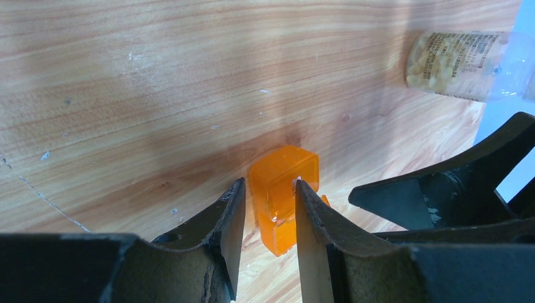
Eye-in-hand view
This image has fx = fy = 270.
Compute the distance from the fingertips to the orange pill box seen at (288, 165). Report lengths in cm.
1.6 centimetres
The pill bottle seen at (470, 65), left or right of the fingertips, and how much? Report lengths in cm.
Right: 14.8 centimetres
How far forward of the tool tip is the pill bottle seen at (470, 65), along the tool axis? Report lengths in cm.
9.7 centimetres
